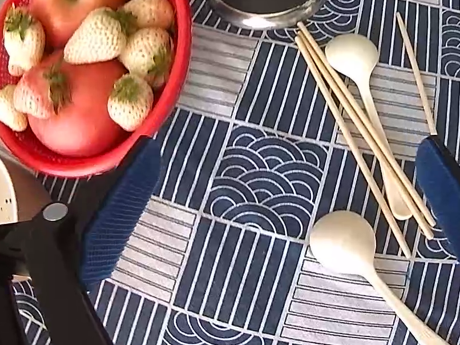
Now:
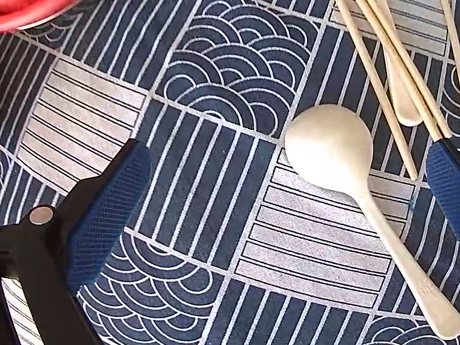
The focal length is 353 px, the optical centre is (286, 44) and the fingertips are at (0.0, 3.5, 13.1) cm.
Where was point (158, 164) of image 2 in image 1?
[213, 265]
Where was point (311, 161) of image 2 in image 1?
[329, 252]
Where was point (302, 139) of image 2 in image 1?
[321, 237]
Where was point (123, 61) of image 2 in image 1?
[172, 187]
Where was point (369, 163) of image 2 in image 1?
[373, 249]
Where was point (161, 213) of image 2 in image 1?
[220, 300]
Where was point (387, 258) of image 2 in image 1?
[393, 314]
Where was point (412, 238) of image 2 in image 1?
[411, 298]
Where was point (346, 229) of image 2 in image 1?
[360, 298]
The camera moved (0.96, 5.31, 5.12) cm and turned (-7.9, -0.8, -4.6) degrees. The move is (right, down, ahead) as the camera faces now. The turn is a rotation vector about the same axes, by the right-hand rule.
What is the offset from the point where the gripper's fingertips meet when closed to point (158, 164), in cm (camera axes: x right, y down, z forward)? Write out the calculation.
Same point in image 1: (213, 265)
Lens distortion: too large to triangulate
Depth ≈ 16.6 cm
Right of the camera ≈ -6.6 cm
Down from the camera ≈ 6.2 cm
From the fingertips = (right, down, depth) - fingertips = (-6.6, 6.2, 16.6) - (0.0, 3.5, 13.1) = (-6.6, 2.7, 3.5) cm
Between the fingers? no
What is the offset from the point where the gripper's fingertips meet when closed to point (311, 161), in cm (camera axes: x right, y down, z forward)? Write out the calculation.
Same point in image 1: (329, 252)
Lens distortion: too large to triangulate
Depth ≈ 15.7 cm
Right of the camera ≈ 1.1 cm
Down from the camera ≈ 5.4 cm
From the fingertips = (right, down, depth) - fingertips = (1.1, 5.4, 15.7) - (0.0, 3.5, 13.1) = (1.1, 1.9, 2.6) cm
Between the fingers? no
